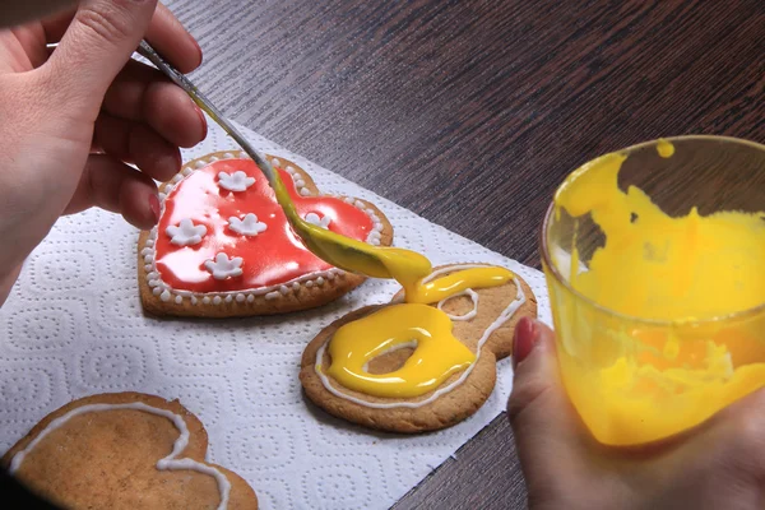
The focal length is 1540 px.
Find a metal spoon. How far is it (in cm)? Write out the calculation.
Location: (301, 227)
Endpoints: (138, 51), (406, 286)
Size in the image = sqrt((406 - 138)^2 + (286 - 51)^2) = 356 px
True size ≈ 9.7 cm
Depth = focal length * true size / size in the image = 1540 * 9.7 / 356 = 42.0 cm
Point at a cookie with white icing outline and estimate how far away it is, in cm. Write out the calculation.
Location: (245, 241)
Endpoints: (138, 254), (390, 226)
Size in the image = sqrt((390 - 138)^2 + (254 - 226)^2) = 254 px
True size ≈ 7.3 cm
Depth = focal length * true size / size in the image = 1540 * 7.3 / 254 = 44.3 cm
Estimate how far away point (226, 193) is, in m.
0.459
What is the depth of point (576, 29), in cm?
50.2
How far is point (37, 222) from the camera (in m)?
0.390
